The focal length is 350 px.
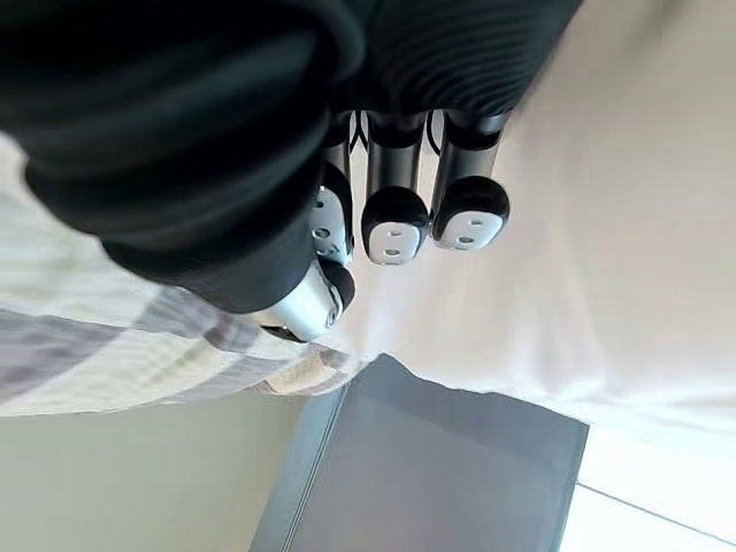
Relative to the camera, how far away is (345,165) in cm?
10.2

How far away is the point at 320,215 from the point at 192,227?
0.179ft

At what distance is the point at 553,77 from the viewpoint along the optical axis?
15.5 centimetres

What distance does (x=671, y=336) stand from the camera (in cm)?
17.8

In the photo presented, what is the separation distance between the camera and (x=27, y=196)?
0.102m

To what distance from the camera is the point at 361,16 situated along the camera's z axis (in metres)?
0.050

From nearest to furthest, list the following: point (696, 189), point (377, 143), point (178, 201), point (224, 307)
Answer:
point (178, 201)
point (224, 307)
point (377, 143)
point (696, 189)

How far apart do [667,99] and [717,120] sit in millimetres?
19

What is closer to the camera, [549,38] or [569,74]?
[549,38]

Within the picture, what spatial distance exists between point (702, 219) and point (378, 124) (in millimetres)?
150

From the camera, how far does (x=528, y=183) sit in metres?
0.187

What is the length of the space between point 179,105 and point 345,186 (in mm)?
65

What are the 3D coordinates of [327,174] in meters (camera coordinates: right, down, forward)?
(-0.009, -0.032, 0.095)

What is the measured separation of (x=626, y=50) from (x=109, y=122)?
17.8 centimetres

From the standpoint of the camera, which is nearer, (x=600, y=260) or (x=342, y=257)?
(x=342, y=257)

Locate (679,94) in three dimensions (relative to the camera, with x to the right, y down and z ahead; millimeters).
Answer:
(120, -74, 128)

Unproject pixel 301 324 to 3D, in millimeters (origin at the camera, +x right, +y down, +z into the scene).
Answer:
(-16, 9, 91)

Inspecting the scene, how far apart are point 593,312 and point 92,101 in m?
0.233

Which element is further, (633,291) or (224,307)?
(633,291)

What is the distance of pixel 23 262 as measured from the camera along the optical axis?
0.117 meters

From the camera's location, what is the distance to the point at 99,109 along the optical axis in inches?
1.49

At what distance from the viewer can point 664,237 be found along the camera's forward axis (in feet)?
0.520

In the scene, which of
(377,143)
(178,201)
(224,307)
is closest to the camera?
(178,201)
